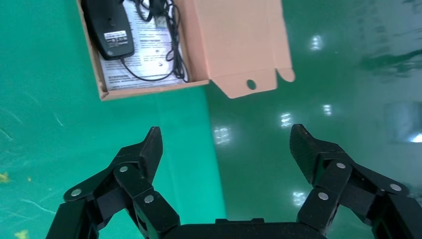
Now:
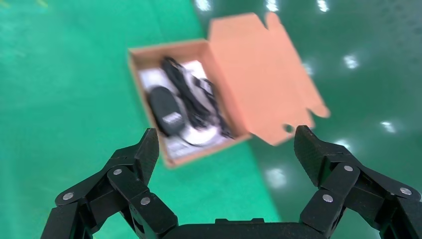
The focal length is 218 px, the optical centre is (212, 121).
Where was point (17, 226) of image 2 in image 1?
out of view
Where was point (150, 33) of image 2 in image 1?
out of view
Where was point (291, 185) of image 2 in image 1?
[238, 145]
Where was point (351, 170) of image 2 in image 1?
on the gripper
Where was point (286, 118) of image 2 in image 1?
[252, 75]
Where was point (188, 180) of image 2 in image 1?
[125, 117]
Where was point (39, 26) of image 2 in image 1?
out of view
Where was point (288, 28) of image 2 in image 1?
out of view
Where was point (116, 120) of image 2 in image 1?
[30, 15]
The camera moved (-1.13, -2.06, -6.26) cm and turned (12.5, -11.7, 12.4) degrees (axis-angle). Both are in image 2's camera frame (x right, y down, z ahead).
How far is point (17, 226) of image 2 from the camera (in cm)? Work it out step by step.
Match in image 1: out of view, so can't triangulate
Depth by eye ≈ 31.6 cm
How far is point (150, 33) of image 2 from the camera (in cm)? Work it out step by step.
Match in image 1: out of view, so can't triangulate
Depth by eye ≈ 51.8 cm
